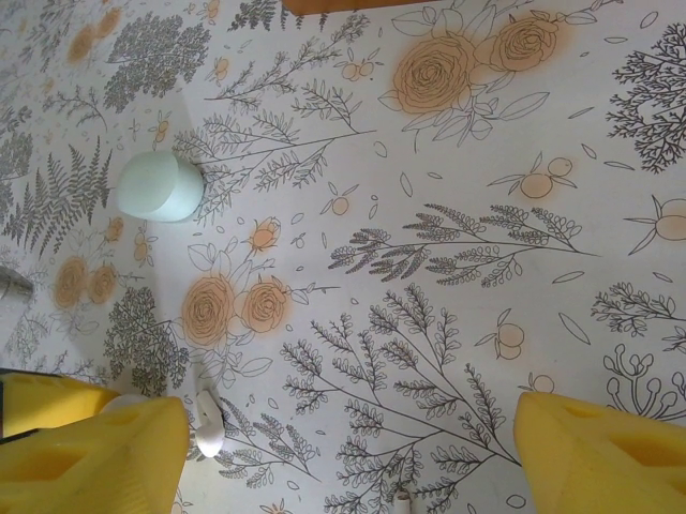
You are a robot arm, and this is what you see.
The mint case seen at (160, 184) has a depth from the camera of 243 millimeters.
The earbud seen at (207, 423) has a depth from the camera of 214 millimeters.
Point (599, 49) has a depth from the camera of 167 millimeters.
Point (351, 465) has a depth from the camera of 177 millimeters.
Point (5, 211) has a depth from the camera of 390 millimeters.
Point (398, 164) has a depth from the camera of 199 millimeters.
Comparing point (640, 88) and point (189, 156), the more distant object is point (189, 156).
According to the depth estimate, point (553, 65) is 174 millimeters from the camera.
